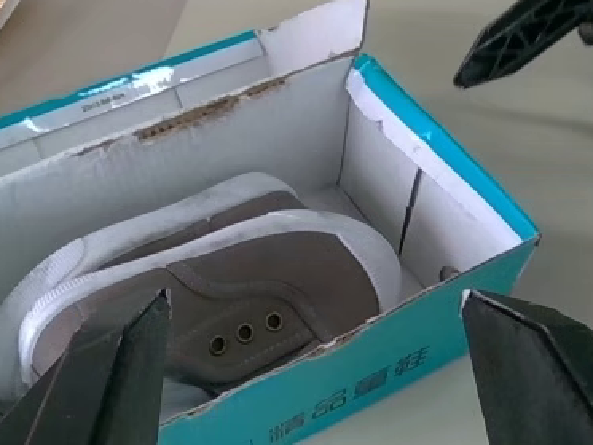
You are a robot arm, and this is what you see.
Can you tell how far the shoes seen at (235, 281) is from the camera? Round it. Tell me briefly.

Measured from the camera, the shoes seen at (235, 281) is 23 cm away.

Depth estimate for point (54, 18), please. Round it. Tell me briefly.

From the viewpoint of this photo, point (54, 18) is 43 cm away.

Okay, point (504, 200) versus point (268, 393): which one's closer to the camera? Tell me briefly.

From the camera's viewpoint, the closer of point (504, 200) and point (268, 393) is point (268, 393).

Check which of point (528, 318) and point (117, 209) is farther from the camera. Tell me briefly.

Seen from the camera, of point (528, 318) and point (117, 209) the further one is point (117, 209).

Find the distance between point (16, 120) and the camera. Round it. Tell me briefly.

From where the picture was taken, point (16, 120) is about 31 cm away.

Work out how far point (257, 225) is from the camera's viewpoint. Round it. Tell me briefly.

Point (257, 225) is at a depth of 23 cm.

